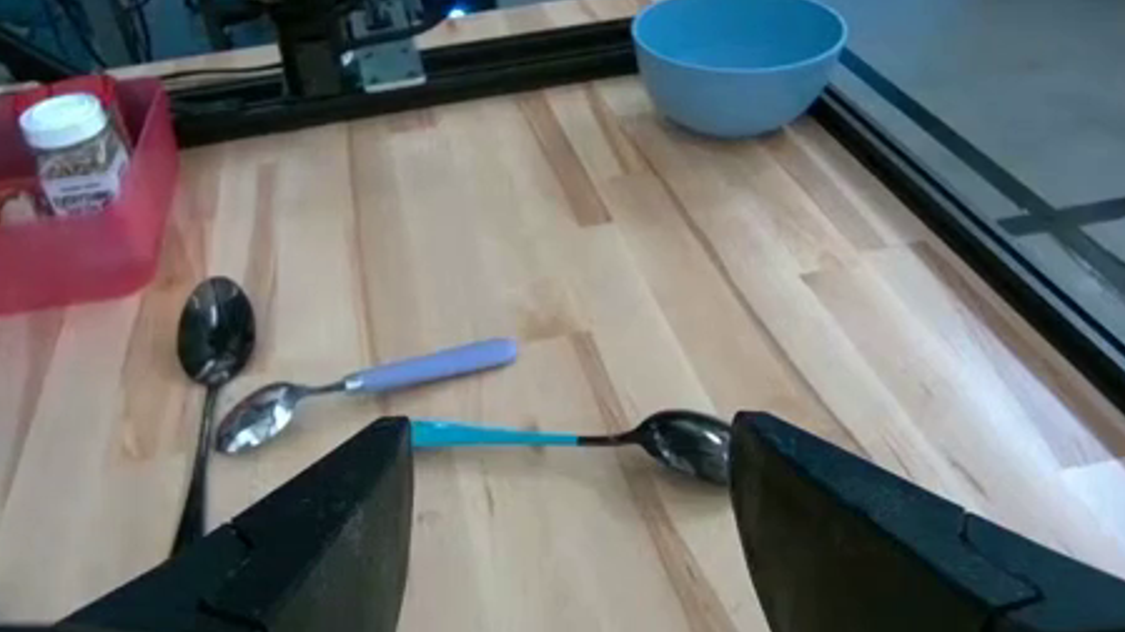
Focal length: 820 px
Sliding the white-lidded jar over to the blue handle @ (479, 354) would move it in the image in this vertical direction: down.
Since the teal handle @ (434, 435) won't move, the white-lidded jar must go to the right in the image to meet it.
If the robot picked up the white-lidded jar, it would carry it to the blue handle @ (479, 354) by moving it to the right in the frame.
